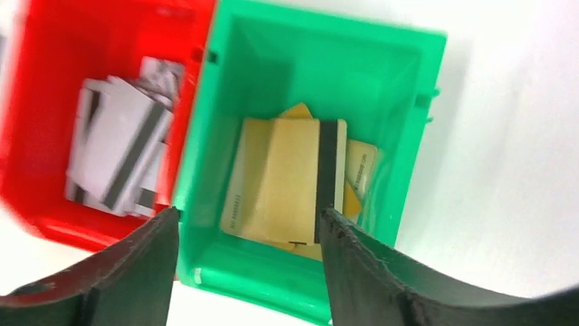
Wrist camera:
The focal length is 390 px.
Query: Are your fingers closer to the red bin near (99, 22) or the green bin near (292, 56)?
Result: The green bin sits closer.
